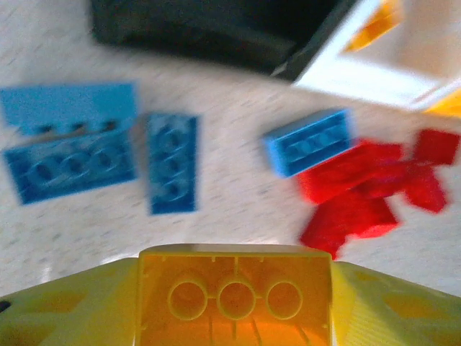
Compared with the spot now at the image centre, does the blue brick at (x=50, y=169) slip out of the picture earlier or later when the camera turns left? Later.
Would the blue lego at (x=310, y=140) get closer to the centre if the camera's view shifted left? No.
To approach the yellow lego at (x=205, y=295) from the side facing the blue brick at (x=50, y=169), do I come in from the left or right, in the camera view? Left.
Suppose the yellow lego at (x=205, y=295) slid a tiny bit left within the picture. Would its on-screen distance from the blue lego at (x=310, y=140) grow? Yes.
Taking the top-left corner as the origin, which would have the minimum y pixel coordinate, the blue lego at (x=310, y=140) or the yellow lego at (x=205, y=295)? The blue lego.
